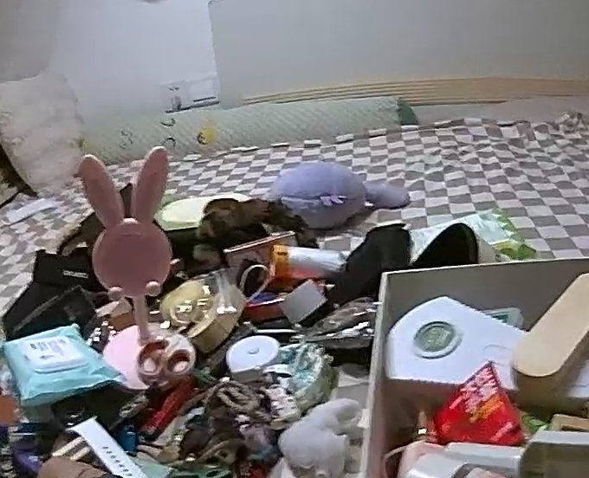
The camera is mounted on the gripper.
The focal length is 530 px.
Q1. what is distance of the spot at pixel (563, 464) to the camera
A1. approx. 21.2 centimeters

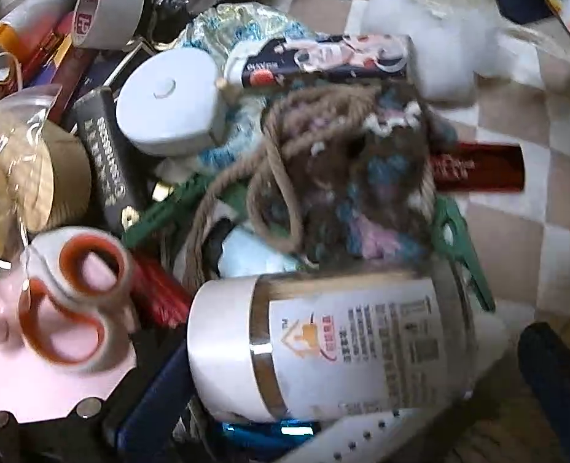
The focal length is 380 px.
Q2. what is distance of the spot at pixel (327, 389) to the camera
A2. approx. 9.5 centimeters

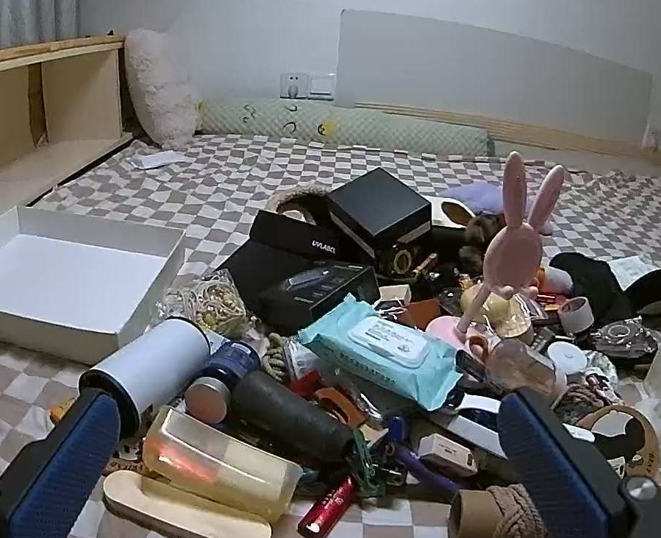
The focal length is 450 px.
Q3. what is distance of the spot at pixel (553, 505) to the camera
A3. approx. 8.0 centimeters

